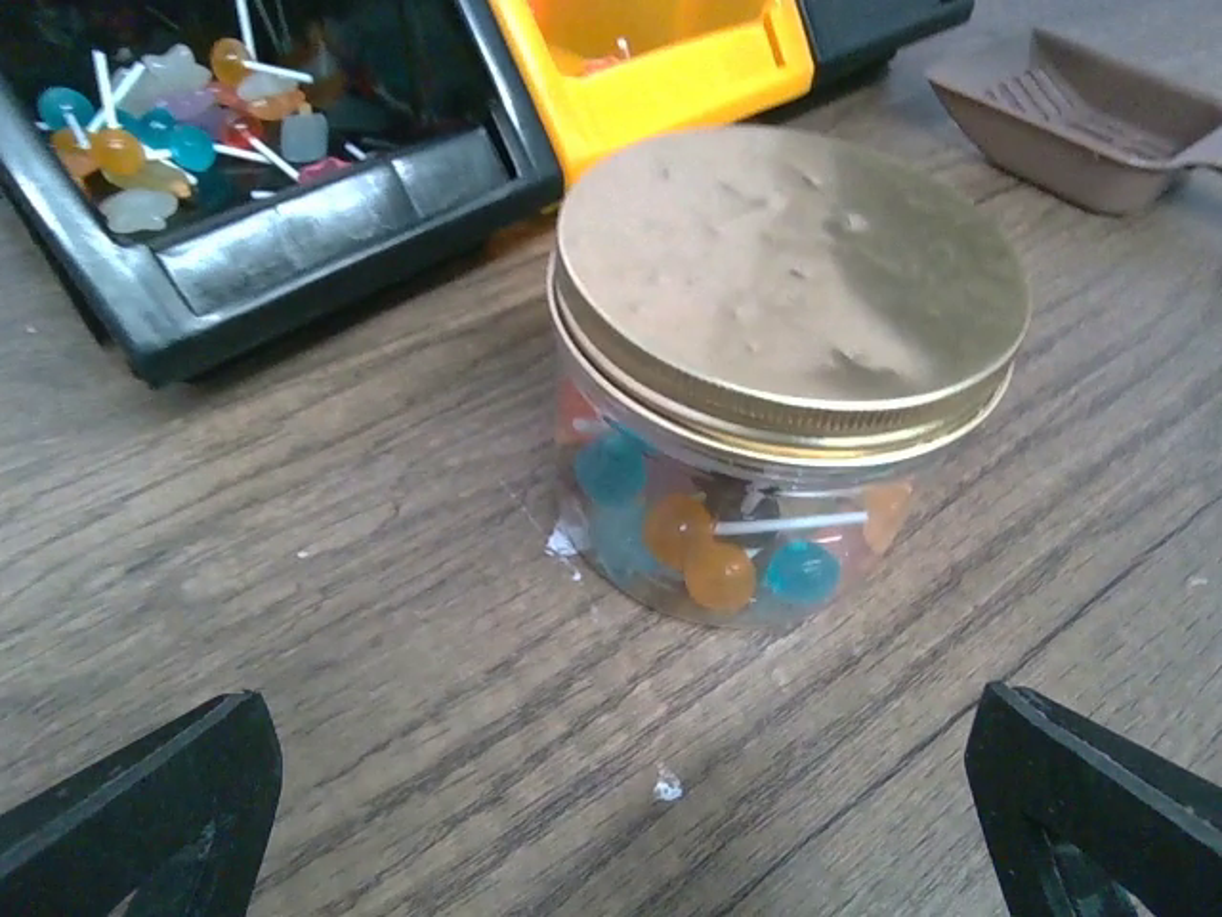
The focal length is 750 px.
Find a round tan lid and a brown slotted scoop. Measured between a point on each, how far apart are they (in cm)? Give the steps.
Round tan lid: at (774, 285), depth ≈ 12.2 cm
Brown slotted scoop: at (1045, 90), depth ≈ 32.4 cm
Offset in the image plane ≈ 21.0 cm
Depth offset = 32.4 - 12.2 = 20.2 cm
Total distance = √(offset in the image plane² + depth offset²) = √(21.0² + 20.2²) = 29.1 cm
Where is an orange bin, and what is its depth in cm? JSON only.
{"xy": [617, 71], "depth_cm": 22.5}
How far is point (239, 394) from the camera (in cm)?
19.2
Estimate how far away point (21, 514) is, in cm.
16.5
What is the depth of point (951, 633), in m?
0.159
